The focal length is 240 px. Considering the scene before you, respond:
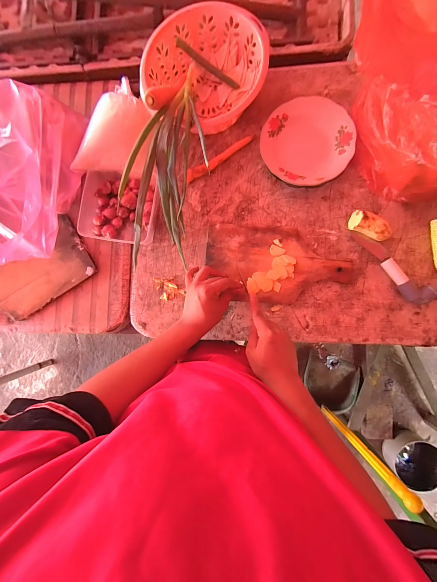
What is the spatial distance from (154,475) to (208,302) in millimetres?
279

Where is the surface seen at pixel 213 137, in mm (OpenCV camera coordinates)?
(-12, -341, 544)

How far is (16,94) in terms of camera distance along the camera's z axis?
0.480 m

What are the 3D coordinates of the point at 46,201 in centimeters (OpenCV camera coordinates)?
(-33.8, -17.6, 48.0)

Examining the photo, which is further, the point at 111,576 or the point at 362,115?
the point at 362,115

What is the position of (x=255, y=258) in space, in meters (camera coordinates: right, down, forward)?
(0.076, -0.067, 0.509)

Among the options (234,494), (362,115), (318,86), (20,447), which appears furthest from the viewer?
(318,86)

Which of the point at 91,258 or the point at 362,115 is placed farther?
the point at 91,258

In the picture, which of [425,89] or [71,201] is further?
[71,201]

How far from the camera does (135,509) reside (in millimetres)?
165

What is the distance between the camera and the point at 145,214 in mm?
533

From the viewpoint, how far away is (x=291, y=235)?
503mm

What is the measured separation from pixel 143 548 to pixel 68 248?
0.553 m

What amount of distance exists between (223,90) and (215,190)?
21.6cm

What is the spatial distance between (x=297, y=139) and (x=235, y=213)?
194mm

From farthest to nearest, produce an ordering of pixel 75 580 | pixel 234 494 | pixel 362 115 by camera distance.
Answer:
pixel 362 115 → pixel 234 494 → pixel 75 580

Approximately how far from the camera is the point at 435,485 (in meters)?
1.090

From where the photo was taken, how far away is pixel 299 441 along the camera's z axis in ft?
0.934

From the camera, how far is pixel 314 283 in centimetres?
50.6

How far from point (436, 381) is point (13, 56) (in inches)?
77.66

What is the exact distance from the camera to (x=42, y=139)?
19.05 inches

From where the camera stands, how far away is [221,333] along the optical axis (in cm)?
52.3

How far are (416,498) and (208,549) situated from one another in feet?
2.462
